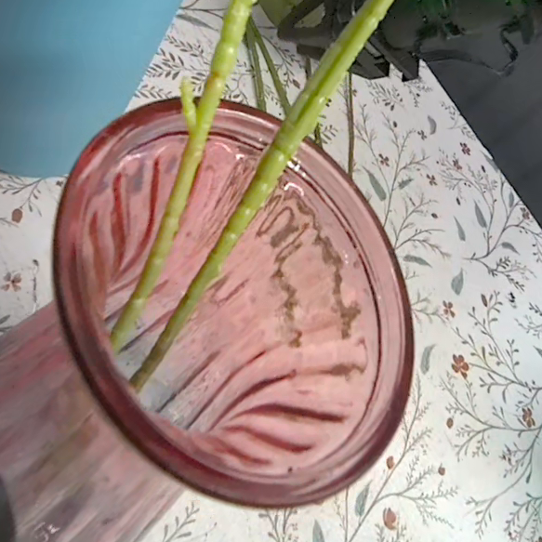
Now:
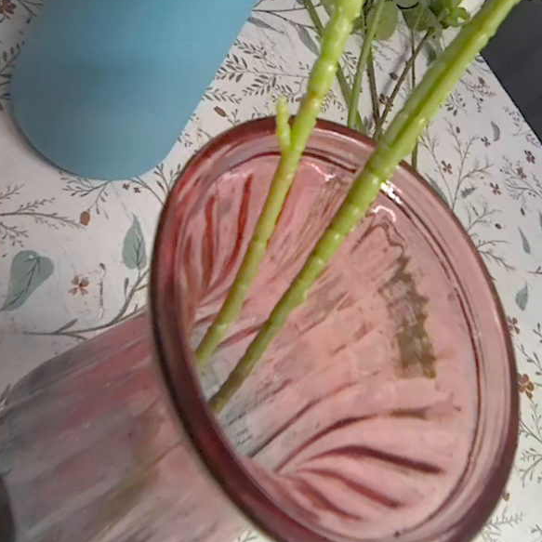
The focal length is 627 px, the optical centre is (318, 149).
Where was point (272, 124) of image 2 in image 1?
[178, 104]
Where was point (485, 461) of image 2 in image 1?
[380, 407]
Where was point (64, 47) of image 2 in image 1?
out of view
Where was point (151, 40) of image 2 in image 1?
[77, 35]
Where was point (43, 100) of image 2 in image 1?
out of view
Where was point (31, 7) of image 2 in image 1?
out of view
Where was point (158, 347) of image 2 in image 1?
[60, 305]
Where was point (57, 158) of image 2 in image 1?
out of view
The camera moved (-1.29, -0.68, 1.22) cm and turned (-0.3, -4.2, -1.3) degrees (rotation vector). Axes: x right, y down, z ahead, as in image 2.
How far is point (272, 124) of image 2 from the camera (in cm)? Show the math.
In image 1: (178, 104)
Lens distortion: small
Without the rotation = (178, 104) rotated by (0.3, 4.2, 1.3) degrees = (227, 99)
Parallax in x = 227 - 272 = -45 px
Pixels from centre = 227 - 318 = -91 px
Depth = (focal length * move right - pixels from centre * move ahead) / parallax = (627 * (-1.29) - (-91) * 1.22) / (-45) = (-808.83 - (-111.02)) / (-45) = -697.81 / (-45) = 15.5 cm
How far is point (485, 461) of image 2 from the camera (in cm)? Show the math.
In image 1: (380, 407)
Lens distortion: small, but non-square pixels can throw off triangulation
Estimated depth: about 14.4 cm
